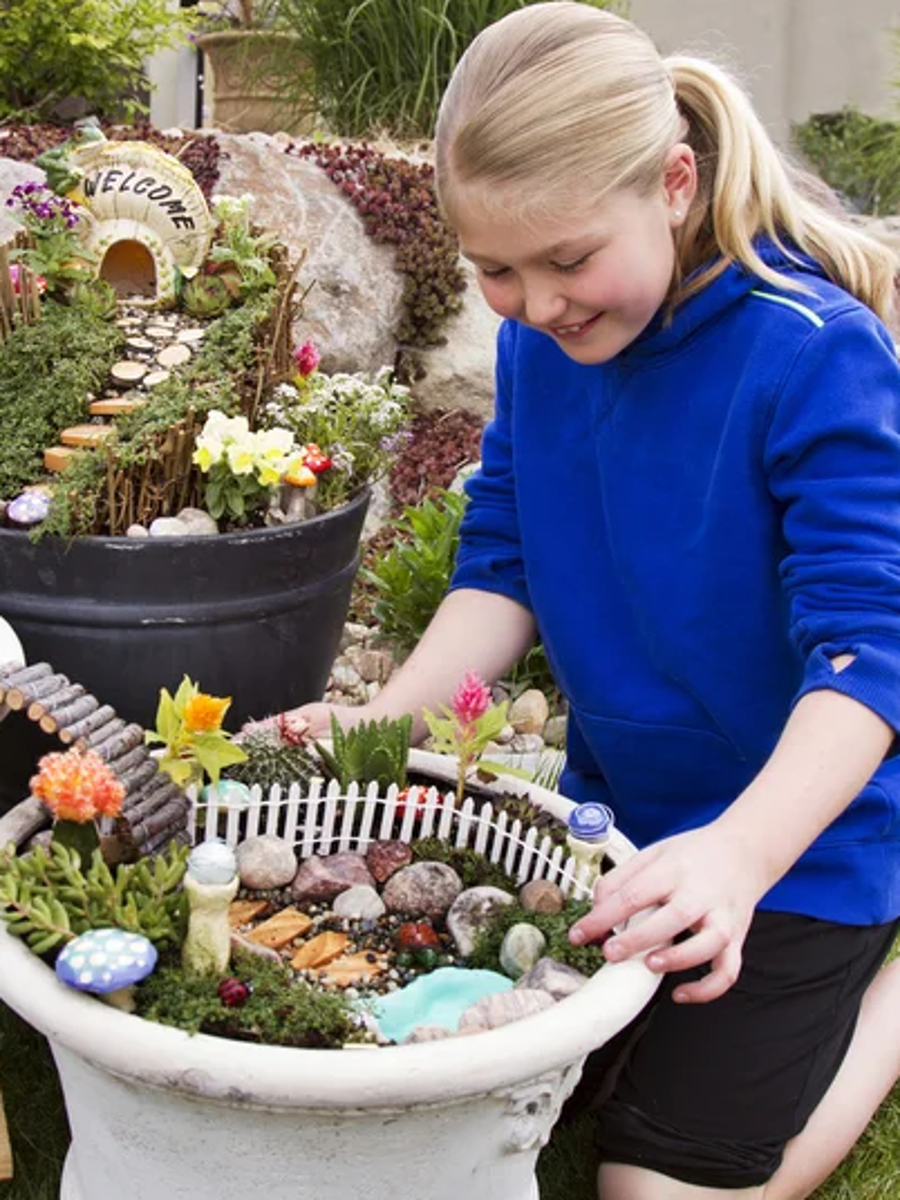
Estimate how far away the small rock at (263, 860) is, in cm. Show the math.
Edge pixels: (236, 863), (297, 863)
Physical size: about 7.0 cm
Apparent size = 297 - 236 = 61 px
Focal length: about 1480 px
Distance = focal length * physical size / apparent size = 1480 * 7.0 / 61 = 169.8 cm
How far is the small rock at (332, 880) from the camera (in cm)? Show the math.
Edge pixels: (290, 888), (373, 877)
Physical size: about 9.7 cm
Apparent size = sqrt((373 - 290)^2 + (888 - 877)^2) = 84 px
Distance = focal length * physical size / apparent size = 1480 * 9.7 / 84 = 170.9 cm
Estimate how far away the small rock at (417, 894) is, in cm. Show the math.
Edge pixels: (383, 889), (462, 889)
Physical size: about 9.0 cm
Apparent size = 462 - 383 = 79 px
Distance = focal length * physical size / apparent size = 1480 * 9.0 / 79 = 168.6 cm
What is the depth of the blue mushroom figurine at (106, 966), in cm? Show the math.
Edge pixels: (57, 977), (155, 947)
Physical size: about 8.9 cm
Apparent size = sqrt((155 - 57)^2 + (977 - 947)^2) = 102 px
Distance = focal length * physical size / apparent size = 1480 * 8.9 / 102 = 129.1 cm
